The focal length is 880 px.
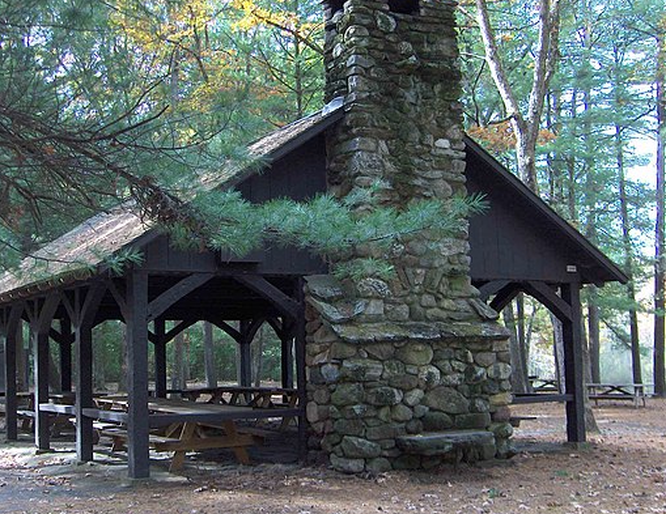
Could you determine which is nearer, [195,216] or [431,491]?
[195,216]

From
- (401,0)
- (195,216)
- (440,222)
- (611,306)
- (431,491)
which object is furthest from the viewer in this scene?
(611,306)

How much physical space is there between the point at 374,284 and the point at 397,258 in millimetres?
426

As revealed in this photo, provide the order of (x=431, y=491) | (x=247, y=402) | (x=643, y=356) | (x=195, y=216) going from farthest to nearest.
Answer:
1. (x=643, y=356)
2. (x=247, y=402)
3. (x=431, y=491)
4. (x=195, y=216)

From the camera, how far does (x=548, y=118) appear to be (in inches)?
1021

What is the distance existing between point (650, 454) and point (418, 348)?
13.0ft

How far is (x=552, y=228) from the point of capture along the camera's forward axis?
11.9m

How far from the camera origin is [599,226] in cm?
2561

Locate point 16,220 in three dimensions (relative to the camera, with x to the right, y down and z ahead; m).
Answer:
(-2.48, -0.29, 6.85)

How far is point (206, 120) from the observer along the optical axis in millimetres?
5865

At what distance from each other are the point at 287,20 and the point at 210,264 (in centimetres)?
980

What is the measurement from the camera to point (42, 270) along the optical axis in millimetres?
8278

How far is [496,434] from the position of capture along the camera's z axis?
1046cm

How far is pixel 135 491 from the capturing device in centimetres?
870

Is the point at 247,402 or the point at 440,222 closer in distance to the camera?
the point at 440,222

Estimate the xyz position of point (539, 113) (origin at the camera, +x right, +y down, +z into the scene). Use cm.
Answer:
(346, -241, 1488)

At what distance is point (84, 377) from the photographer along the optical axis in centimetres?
1037

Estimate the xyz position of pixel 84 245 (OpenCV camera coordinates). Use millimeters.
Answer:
(-3077, -146, 10852)

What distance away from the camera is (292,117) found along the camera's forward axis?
21521mm

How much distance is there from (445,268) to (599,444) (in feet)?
13.4

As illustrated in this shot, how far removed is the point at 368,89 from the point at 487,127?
1081cm

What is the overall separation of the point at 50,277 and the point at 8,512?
2.12m

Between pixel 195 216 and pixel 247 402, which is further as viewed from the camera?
pixel 247 402
